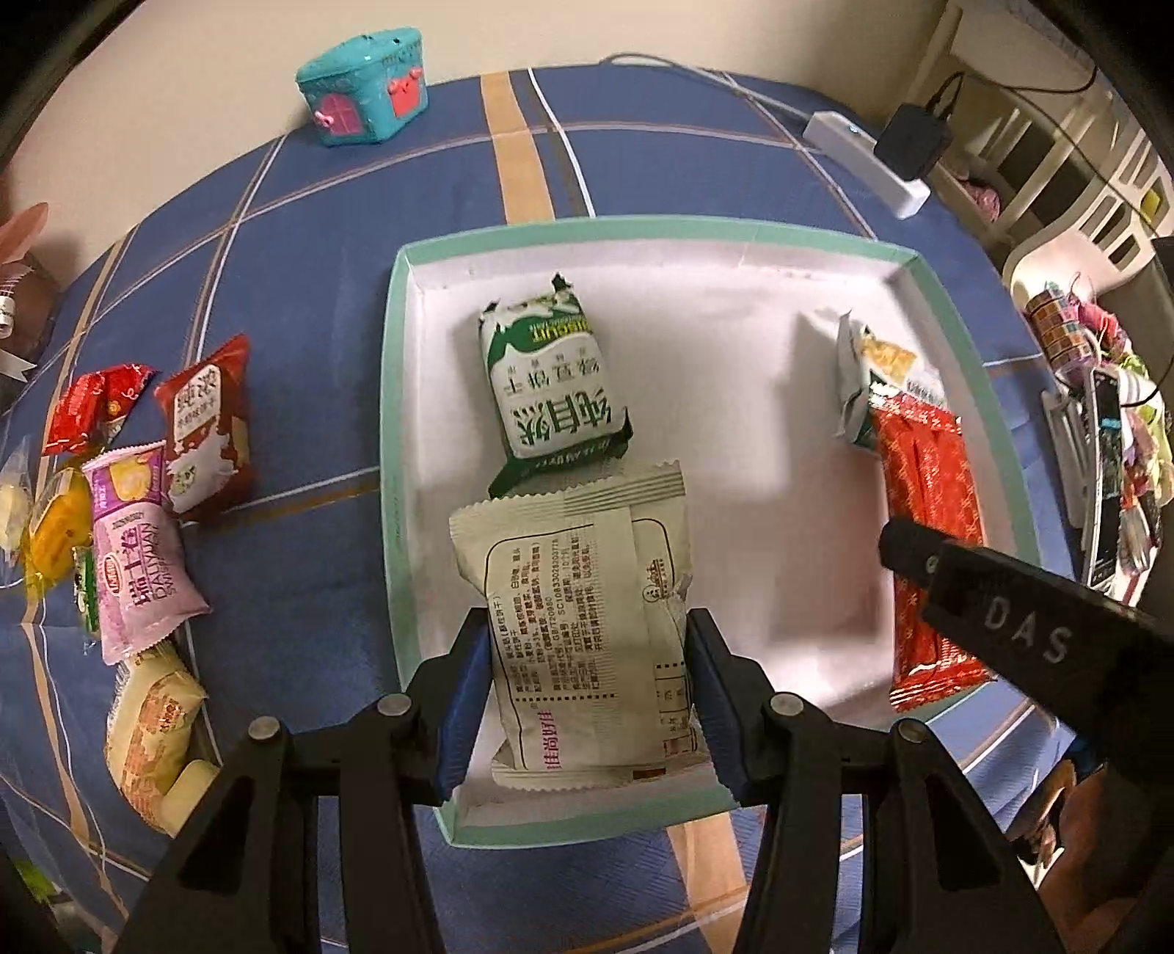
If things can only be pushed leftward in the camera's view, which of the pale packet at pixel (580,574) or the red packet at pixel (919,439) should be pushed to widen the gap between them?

the pale packet

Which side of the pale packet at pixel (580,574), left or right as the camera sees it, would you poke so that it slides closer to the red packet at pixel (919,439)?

left

